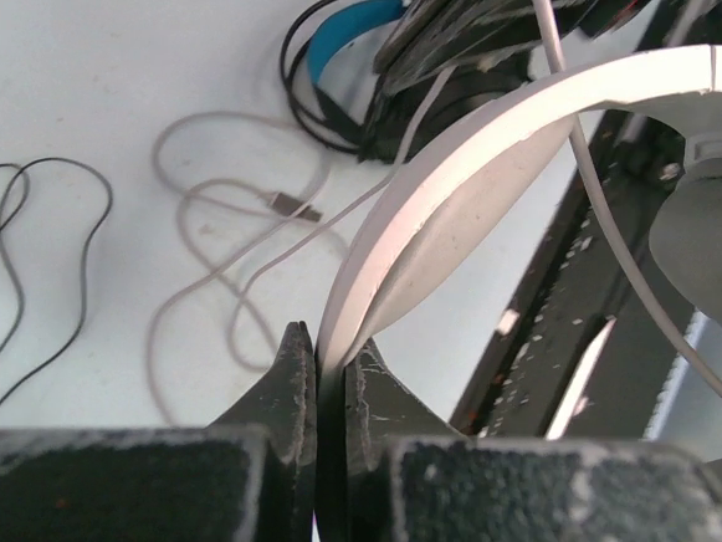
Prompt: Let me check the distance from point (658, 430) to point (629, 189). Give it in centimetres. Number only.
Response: 21.3

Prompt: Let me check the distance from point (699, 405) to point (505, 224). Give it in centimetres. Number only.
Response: 22.4

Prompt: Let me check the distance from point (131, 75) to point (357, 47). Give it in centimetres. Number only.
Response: 22.6

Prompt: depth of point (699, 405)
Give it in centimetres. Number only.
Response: 46.1

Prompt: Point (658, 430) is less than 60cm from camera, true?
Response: yes

